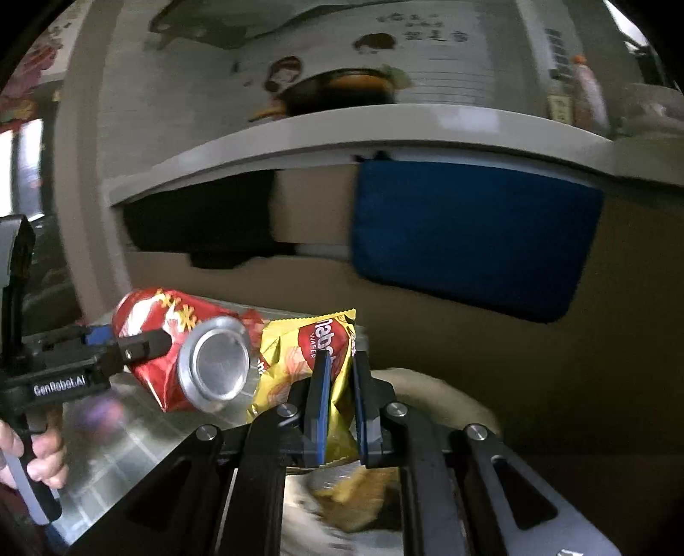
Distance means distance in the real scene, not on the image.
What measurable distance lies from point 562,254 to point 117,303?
1.283m

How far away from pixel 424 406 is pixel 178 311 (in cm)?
26.8

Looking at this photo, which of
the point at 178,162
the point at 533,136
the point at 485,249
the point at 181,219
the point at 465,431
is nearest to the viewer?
the point at 465,431

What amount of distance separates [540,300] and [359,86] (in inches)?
22.17

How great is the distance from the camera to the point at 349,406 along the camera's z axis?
0.108m

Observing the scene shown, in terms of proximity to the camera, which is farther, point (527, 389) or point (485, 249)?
point (527, 389)

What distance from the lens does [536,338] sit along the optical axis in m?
0.342

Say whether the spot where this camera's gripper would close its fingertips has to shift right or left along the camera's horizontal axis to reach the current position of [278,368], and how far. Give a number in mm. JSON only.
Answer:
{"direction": "left", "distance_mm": 35}

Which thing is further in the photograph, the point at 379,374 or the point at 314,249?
the point at 314,249

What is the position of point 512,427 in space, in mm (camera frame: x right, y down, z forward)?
(361, 288, 412)

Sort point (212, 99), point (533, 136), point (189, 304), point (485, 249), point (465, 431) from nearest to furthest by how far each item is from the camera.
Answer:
point (465, 431)
point (189, 304)
point (533, 136)
point (485, 249)
point (212, 99)

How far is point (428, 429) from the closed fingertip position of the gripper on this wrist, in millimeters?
67

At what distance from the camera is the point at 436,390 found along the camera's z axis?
273mm

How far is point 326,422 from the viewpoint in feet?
0.259

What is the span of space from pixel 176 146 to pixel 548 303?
136.7 cm

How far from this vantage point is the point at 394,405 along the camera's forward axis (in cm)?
8.1

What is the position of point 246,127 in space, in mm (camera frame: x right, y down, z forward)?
(-422, -730, 964)

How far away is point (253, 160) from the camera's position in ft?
1.344

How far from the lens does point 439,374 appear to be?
435 millimetres

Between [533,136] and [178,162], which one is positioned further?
[178,162]

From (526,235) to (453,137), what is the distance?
0.543 feet

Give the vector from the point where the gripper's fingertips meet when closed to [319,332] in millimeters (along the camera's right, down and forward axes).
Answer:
(-13, -13, 16)

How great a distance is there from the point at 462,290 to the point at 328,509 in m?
0.330

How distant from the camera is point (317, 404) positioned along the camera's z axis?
8.1 cm

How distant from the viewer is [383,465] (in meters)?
0.066

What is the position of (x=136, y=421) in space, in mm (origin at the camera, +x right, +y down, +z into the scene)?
(-265, 170, 232)

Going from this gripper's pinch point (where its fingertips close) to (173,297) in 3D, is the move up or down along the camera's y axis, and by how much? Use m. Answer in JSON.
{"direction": "up", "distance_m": 0.031}
